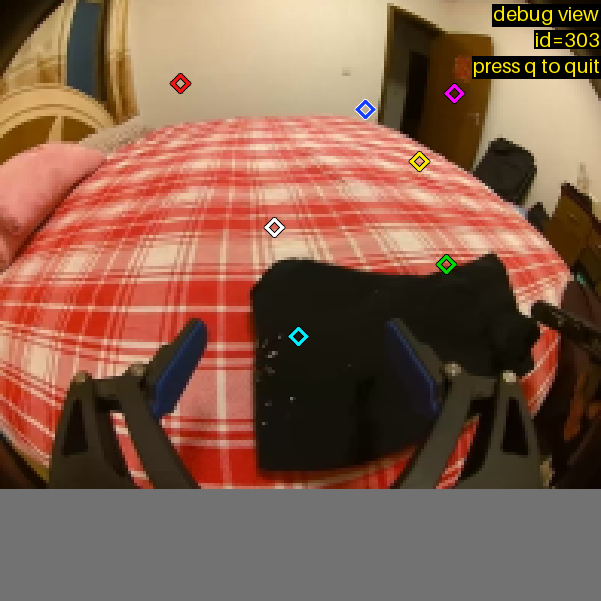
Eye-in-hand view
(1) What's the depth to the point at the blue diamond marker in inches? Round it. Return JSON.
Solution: {"result_in": 78}
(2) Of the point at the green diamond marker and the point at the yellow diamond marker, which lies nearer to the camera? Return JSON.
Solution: {"result": "point at the green diamond marker"}
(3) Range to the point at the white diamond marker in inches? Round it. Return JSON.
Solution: {"result_in": 13}
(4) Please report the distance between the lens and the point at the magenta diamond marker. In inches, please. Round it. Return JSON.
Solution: {"result_in": 64}
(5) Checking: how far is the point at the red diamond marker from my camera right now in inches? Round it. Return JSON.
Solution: {"result_in": 48}
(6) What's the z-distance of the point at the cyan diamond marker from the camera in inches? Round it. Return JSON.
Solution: {"result_in": 6}
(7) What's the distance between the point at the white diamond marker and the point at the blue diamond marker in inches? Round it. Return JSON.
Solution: {"result_in": 94}
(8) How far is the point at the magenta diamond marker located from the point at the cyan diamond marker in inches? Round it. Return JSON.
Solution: {"result_in": 120}
